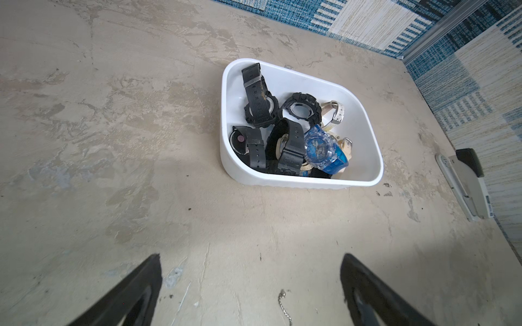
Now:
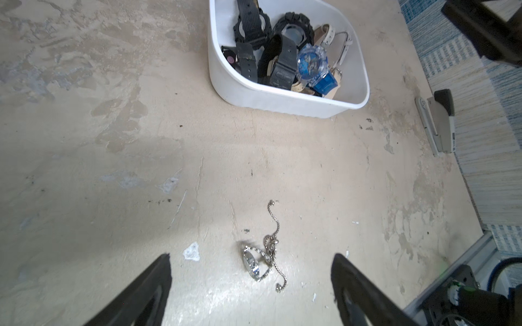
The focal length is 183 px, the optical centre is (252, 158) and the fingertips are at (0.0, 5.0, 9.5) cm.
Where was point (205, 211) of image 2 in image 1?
[208, 308]
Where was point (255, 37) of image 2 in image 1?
[263, 120]
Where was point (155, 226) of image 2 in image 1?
out of view
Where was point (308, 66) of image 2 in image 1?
[315, 150]
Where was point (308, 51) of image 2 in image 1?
[315, 137]
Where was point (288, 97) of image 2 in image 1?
[296, 182]
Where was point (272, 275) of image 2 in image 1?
out of view
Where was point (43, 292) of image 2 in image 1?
out of view
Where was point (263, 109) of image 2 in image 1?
[273, 186]
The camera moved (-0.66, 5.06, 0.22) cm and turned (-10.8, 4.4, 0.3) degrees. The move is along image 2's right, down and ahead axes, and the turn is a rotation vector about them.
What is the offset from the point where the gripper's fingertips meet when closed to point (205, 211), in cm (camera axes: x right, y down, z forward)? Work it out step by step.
In image 1: (208, 308)
Lens distortion: small, but non-square pixels can throw off triangulation
Depth by eye ≈ 20.1 cm
Right of the camera ≈ -5.2 cm
Down from the camera ≈ 5.5 cm
From the fingertips = (right, down, depth) − fingertips = (-5.2, 5.5, 20.1) − (0.0, 5.0, 9.5) = (-5.2, 0.5, 10.6) cm
Would the fingertips close on that exact spot? no
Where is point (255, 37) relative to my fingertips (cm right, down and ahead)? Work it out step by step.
In image 1: (263, 120)
Lens distortion: small, but non-square pixels can throw off triangulation
Depth by eye ≈ 22.8 cm
Right of the camera ≈ 0.4 cm
Down from the camera ≈ -14.1 cm
From the fingertips = (right, down, depth) − fingertips = (0.4, -14.1, 22.8) − (0.0, 5.0, 9.5) = (0.4, -19.1, 13.3) cm
Would the fingertips close on that exact spot? no
